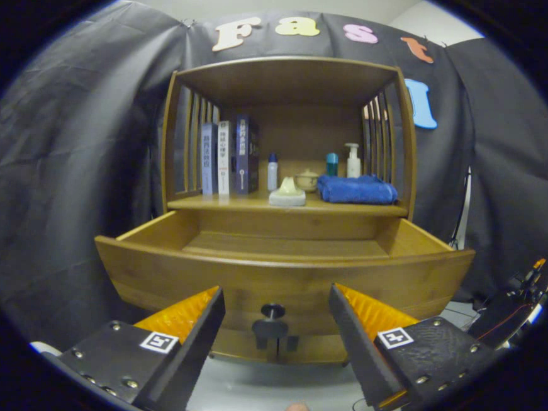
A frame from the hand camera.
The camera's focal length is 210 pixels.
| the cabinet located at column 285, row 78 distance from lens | 0.49 meters |
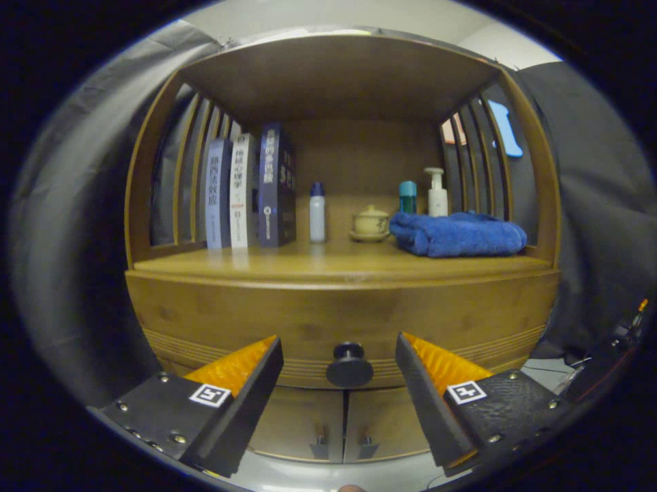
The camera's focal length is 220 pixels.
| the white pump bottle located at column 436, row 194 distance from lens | 0.45 meters |
